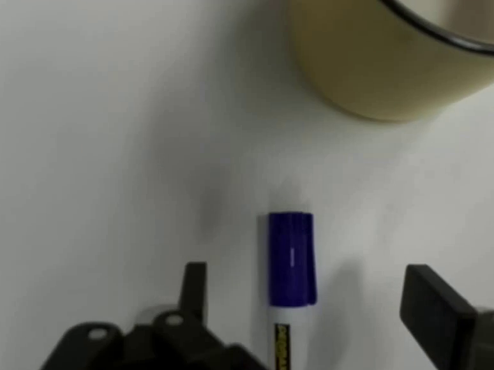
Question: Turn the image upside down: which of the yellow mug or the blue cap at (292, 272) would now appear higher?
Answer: The blue cap

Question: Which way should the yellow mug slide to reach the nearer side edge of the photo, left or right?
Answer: Right

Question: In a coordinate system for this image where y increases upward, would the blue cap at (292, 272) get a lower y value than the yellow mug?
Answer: Yes

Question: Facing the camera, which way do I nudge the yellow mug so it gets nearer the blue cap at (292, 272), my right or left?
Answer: Right

